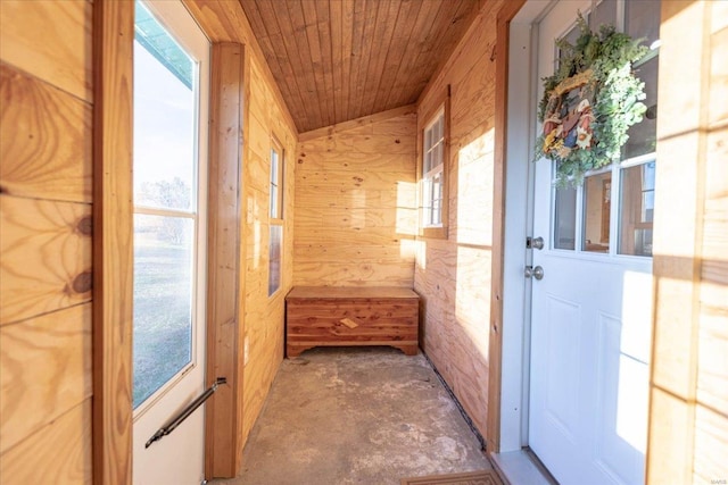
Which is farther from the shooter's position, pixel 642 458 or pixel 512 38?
pixel 512 38

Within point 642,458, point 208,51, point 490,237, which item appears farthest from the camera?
point 490,237

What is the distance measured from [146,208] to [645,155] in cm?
163

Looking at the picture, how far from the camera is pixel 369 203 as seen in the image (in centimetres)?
362

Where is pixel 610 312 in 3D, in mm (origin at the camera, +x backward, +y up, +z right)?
(-1157, -259, 904)

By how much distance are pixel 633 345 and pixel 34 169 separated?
1.64 metres

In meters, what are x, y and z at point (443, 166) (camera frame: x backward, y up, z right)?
(-2.63, 0.64, 0.66)

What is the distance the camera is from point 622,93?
1.01 metres

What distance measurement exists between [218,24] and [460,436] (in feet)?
8.02

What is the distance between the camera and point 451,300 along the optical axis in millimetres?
2385

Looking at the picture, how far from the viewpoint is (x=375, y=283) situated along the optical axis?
3.61 m

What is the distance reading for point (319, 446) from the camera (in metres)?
1.77

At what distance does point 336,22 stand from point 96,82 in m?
1.52

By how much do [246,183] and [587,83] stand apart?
1478mm

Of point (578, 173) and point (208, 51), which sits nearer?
point (578, 173)

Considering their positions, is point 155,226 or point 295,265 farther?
point 295,265

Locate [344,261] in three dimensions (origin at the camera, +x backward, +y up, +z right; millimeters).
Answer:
(-3592, -220, -227)

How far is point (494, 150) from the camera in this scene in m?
1.70

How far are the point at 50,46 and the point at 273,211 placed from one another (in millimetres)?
2045

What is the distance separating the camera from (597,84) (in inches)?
42.9

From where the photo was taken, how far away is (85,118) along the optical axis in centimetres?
64

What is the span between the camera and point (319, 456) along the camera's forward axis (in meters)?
1.70

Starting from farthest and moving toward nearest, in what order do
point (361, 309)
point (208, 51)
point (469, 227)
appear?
point (361, 309)
point (469, 227)
point (208, 51)
